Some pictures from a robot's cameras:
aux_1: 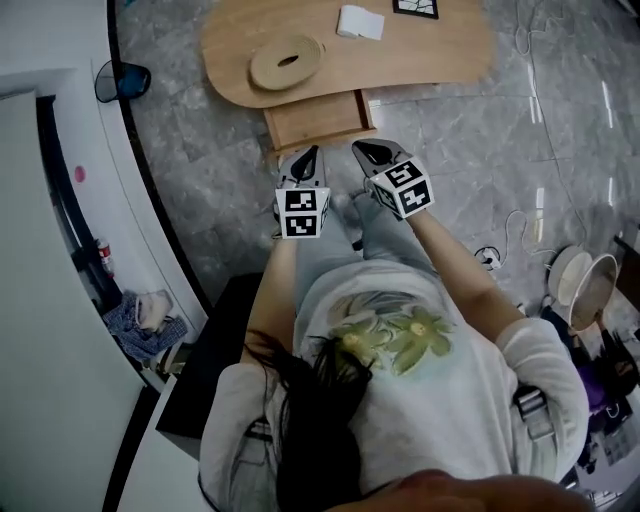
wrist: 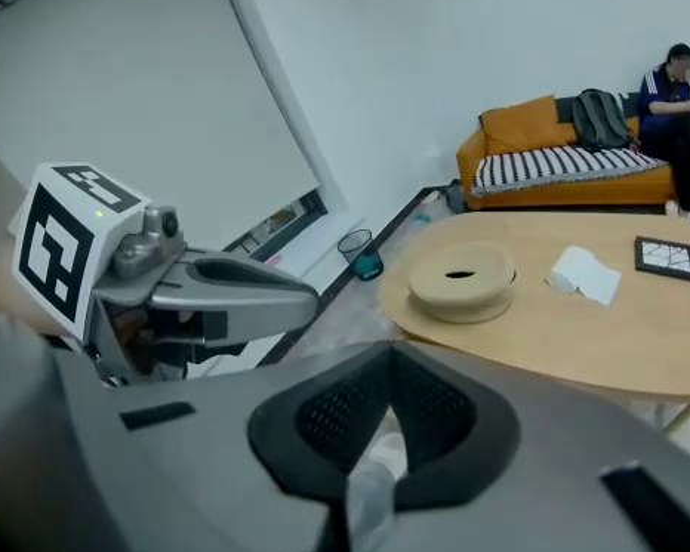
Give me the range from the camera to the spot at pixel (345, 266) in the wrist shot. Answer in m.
1.45 meters from the camera.
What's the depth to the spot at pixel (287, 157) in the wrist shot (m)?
Roughly 1.21 meters.
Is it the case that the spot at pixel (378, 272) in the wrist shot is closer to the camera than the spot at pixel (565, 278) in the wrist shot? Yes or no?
no
